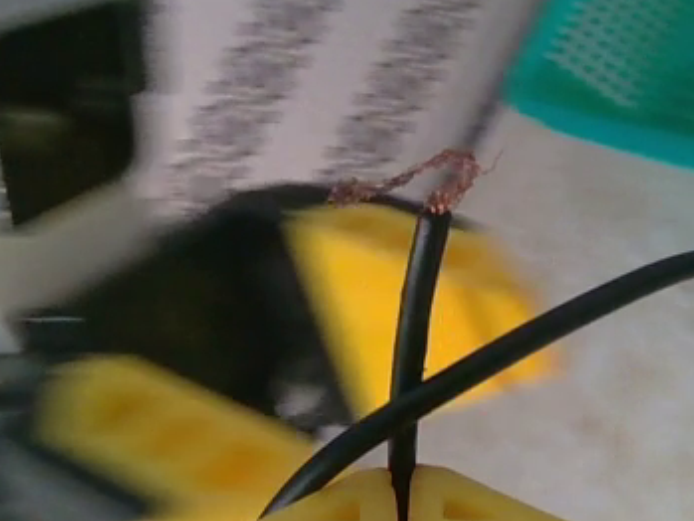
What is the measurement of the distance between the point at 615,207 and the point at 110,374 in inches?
19.56

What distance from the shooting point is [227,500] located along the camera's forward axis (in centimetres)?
12.0

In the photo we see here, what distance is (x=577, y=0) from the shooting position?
0.544 meters

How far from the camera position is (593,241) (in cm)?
58.0

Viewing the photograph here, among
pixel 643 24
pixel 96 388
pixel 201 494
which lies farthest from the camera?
pixel 643 24

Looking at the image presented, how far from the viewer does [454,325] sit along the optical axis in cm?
16.6

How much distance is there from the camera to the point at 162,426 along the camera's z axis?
5.26 inches

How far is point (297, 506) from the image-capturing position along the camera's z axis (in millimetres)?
82

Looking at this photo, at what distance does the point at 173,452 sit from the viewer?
0.422 feet

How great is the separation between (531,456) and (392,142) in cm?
36.1

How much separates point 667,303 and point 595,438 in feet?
0.331

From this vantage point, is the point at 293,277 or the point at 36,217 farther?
the point at 293,277

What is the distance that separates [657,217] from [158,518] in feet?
1.616

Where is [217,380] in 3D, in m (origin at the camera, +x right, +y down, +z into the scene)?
(-0.030, 0.028, 0.189)

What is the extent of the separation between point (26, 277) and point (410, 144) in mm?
654

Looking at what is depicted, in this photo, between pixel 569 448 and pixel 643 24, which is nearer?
pixel 569 448

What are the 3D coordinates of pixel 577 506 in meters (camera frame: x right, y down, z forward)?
(0.149, 0.158, 0.505)

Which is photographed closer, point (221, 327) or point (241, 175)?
point (221, 327)

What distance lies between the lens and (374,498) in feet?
0.274

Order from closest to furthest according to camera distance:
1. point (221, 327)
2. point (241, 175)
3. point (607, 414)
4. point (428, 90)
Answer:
point (221, 327) → point (607, 414) → point (241, 175) → point (428, 90)

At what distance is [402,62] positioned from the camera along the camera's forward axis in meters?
0.767

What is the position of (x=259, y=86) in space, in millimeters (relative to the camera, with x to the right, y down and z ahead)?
(-80, -161, 719)

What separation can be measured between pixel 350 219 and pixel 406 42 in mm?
616
